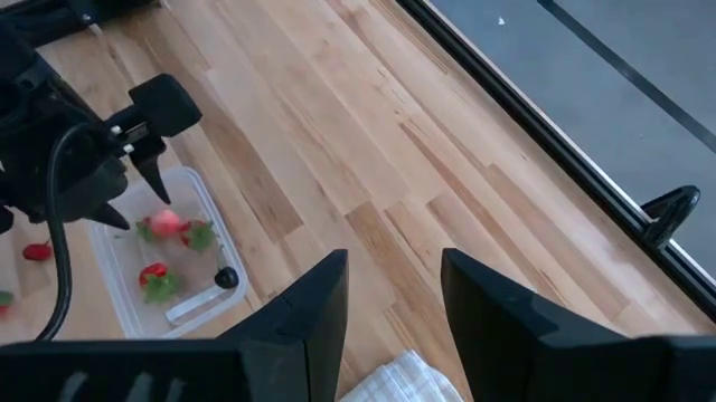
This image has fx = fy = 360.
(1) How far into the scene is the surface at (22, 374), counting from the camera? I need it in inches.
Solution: 1.4
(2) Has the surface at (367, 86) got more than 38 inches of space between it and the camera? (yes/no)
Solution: No.
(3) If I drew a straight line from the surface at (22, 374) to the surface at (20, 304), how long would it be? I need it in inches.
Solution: 20.0
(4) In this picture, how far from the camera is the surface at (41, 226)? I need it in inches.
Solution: 17.0
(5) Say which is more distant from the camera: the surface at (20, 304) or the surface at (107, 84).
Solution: surface at (107, 84)
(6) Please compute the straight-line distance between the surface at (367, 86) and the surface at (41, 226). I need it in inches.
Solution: 17.6
